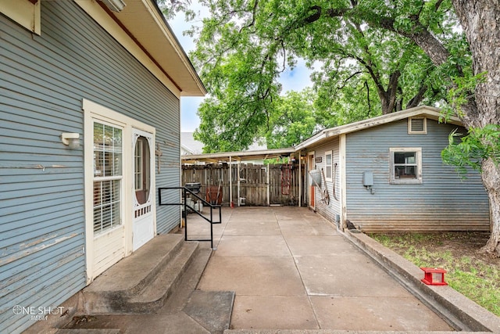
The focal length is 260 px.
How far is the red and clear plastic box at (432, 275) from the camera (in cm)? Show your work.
Opposite edges: (421, 281), (446, 282)
Actual size ≈ 32.4 cm
Size in pixels = √((446 − 421)² + (282 − 281)²) = 25 px
Distance = focal length × actual size / size in pixels = 260 × 32.4 / 25 = 337.0 cm
